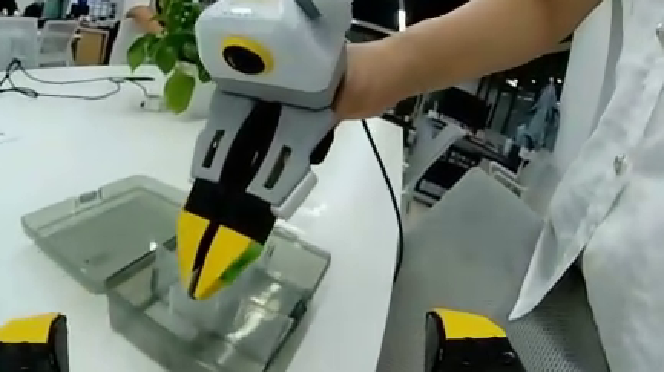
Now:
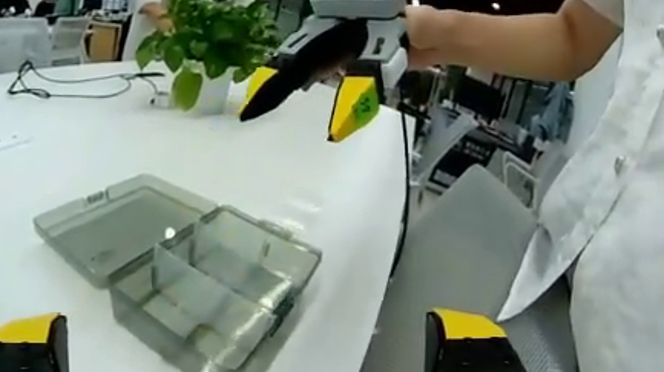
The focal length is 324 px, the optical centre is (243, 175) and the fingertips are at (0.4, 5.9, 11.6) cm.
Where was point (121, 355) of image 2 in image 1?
[120, 364]
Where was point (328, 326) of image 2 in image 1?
[340, 332]
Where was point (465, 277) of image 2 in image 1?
[471, 279]
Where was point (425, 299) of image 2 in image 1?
[430, 301]
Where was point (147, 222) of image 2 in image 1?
[144, 224]
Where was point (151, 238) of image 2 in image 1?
[148, 240]
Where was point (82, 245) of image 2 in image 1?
[74, 247]
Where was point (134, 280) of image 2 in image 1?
[133, 284]
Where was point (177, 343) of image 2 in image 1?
[183, 351]
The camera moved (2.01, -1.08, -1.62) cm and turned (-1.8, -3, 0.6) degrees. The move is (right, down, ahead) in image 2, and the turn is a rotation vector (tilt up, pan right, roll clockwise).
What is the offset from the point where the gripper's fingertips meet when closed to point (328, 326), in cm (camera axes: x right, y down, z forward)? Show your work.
In image 1: (340, 332)
Lens distortion: large, but it mostly cancels out here
Without the rotation = (340, 332) rotated by (1.8, 3, -0.6) degrees = (359, 321)
Shift in x = 359 - 328 = 31 px
Pixels from centre = 359 - 243 = 116 px
Depth = (focal length * move right - pixels from centre * move ahead) / shift = (324 * 2.01 - 116 * (-1.62)) / 31 = (651.24 - (-187.92)) / 31 = 839.16 / 31 = 27.1 cm
Right of the camera: about 7.9 cm
Down from the camera: about 14.1 cm
From the fingertips = (right, down, depth) - fingertips = (7.9, 14.1, 27.1) - (0.4, 5.9, 11.6) = (7.5, 8.2, 15.5) cm
Between the fingers? no
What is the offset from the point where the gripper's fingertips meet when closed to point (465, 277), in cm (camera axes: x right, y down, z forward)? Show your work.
In image 1: (471, 279)
Lens distortion: too large to triangulate
Depth by eye: about 25.5 cm
Right of the camera: about 22.0 cm
Down from the camera: about 10.2 cm
From the fingertips = (right, down, depth) - fingertips = (22.0, 10.2, 25.5) - (0.4, 5.9, 11.6) = (21.6, 4.3, 13.9) cm
Between the fingers? no
